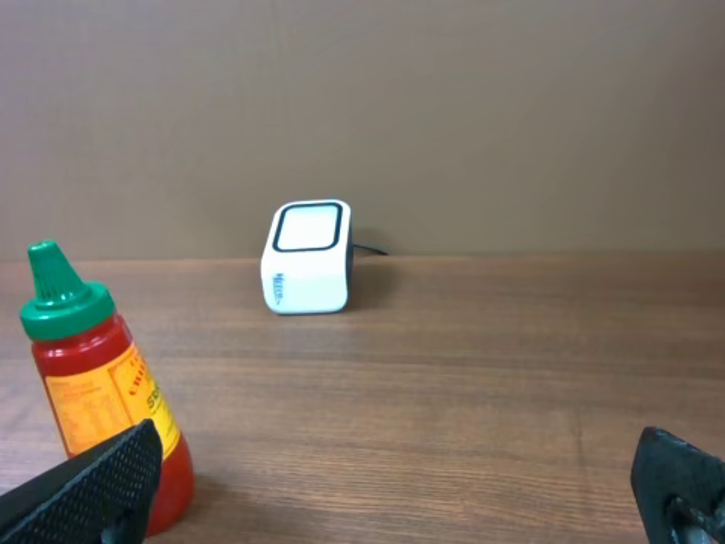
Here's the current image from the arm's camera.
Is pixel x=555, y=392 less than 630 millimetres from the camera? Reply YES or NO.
YES
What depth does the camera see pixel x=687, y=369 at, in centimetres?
37.4 centimetres
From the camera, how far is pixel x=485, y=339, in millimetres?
445 millimetres
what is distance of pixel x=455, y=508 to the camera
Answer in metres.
0.290 metres
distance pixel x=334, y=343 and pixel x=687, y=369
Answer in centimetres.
30.3 centimetres
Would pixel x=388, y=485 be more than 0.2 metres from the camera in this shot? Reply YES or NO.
YES
